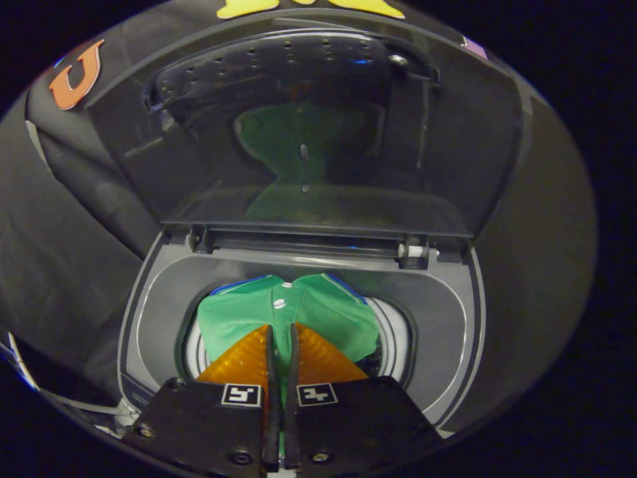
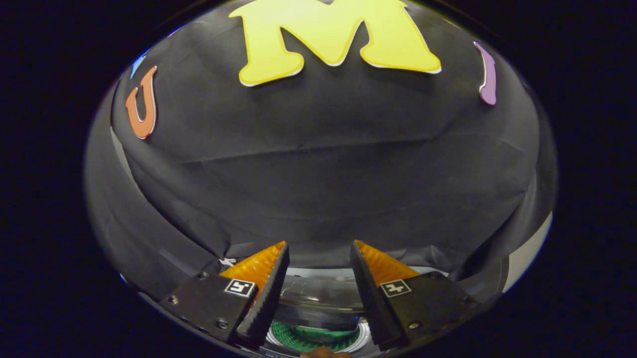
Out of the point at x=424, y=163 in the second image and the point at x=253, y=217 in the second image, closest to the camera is the point at x=424, y=163 in the second image.
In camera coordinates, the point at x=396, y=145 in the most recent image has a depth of 31.9 cm.
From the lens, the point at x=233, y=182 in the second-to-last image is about 17.3 cm away.
